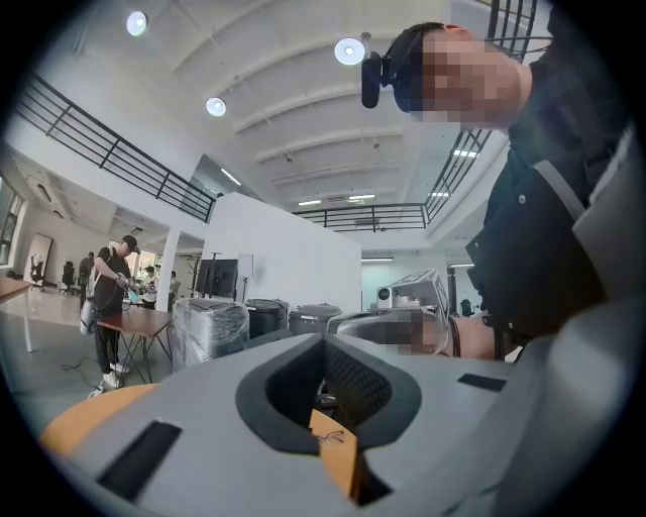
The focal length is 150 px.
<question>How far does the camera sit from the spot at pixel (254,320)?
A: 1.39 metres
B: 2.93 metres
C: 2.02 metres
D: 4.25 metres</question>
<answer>C</answer>
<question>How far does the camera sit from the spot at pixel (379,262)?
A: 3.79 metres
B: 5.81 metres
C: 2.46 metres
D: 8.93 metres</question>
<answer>B</answer>
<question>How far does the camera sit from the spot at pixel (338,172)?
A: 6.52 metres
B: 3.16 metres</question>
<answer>A</answer>
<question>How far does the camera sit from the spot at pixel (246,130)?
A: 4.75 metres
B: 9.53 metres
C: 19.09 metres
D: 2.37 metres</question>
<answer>A</answer>
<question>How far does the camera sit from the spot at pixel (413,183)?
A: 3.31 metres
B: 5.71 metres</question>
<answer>B</answer>
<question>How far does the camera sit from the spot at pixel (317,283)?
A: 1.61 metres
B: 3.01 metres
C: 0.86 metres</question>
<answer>B</answer>
